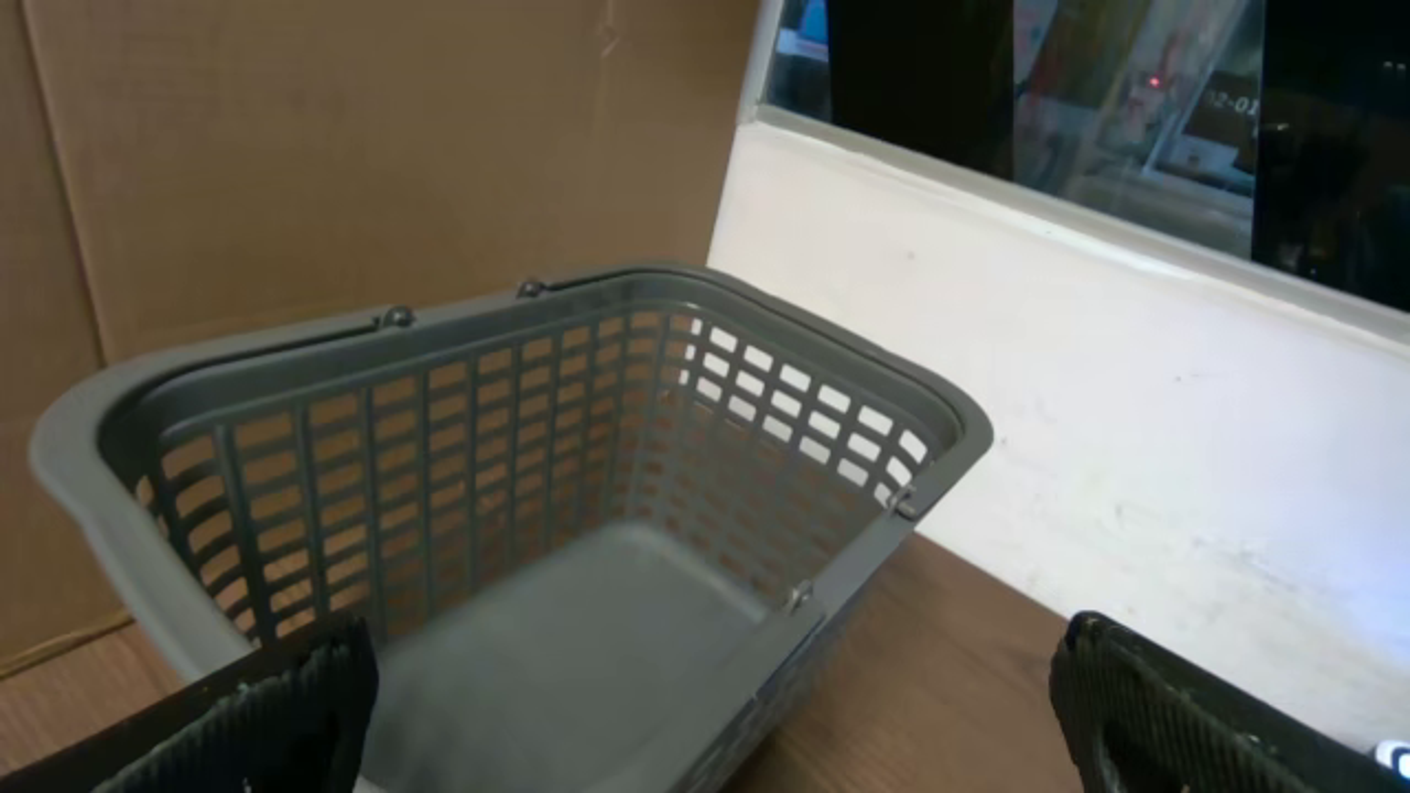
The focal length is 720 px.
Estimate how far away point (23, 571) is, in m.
0.450
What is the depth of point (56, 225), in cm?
37.7
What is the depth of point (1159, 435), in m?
0.639
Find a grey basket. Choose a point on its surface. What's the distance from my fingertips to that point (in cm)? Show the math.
Where the fingertips would meet: at (704, 651), depth ~ 9.5 cm
Grey basket: at (600, 472), depth ~ 62.3 cm
Ahead = object depth - fingertip depth = 62.3 - 9.5 = 52.8 cm
Right of the fingertips ~ -9.5 cm
Down from the fingertips ~ 3.1 cm
Straight-line distance = sqrt(ahead**2 + right**2 + down**2) = sqrt(52.8**2 + (-9.5)**2 + 3.1**2) = 53.7 cm
